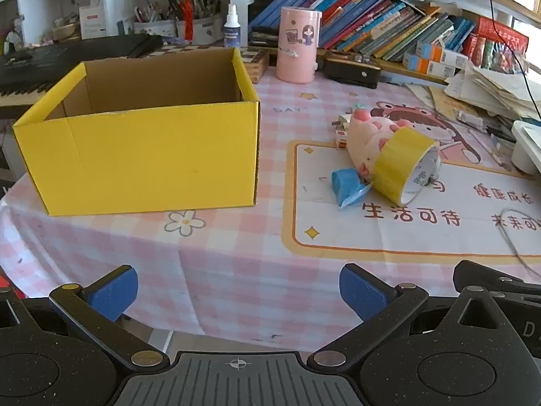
1. Could the robot's hand less easily wrap fully around the small blue packet at pixel (347, 185) than around the open yellow cardboard box at pixel (146, 149)?
no
2. For the longest reach from an image edge to the black keyboard at pixel (28, 79), should the arm enter from the left or right edge?
right
3. When packing a bag, which of the open yellow cardboard box at pixel (146, 149) or the small blue packet at pixel (347, 185) is the bulkier item to fit in?
the open yellow cardboard box
